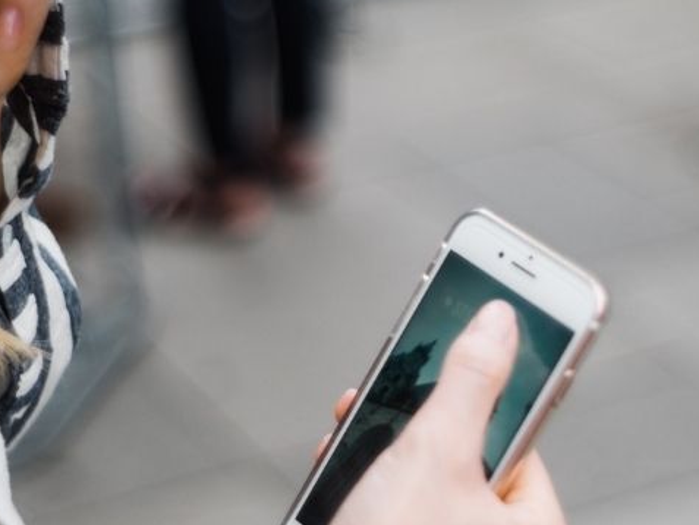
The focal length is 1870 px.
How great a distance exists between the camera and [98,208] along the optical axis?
4676mm

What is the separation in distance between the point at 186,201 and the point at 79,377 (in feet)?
2.86

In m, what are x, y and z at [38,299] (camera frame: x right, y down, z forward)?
(-0.20, 0.02, 1.20)

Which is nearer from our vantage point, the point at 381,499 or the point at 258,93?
the point at 381,499

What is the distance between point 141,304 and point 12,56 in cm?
310

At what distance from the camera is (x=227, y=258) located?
4528 millimetres

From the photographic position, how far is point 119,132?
400cm

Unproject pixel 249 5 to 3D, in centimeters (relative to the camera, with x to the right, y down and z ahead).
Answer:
(-25, -64, 470)

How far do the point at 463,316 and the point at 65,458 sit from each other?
2.53 meters

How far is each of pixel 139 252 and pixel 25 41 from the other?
3.35 meters

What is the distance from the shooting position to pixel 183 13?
14.9 feet

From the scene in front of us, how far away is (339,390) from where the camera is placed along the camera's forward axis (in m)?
3.89

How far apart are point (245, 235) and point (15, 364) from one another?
3.52m

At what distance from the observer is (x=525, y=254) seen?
1.29m

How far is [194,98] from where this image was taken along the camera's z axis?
466 cm

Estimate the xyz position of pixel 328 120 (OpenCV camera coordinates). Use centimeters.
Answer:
(-6, -39, 518)

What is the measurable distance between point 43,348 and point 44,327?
0.01m

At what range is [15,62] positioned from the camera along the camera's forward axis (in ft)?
3.52

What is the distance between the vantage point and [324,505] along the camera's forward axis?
1315 millimetres
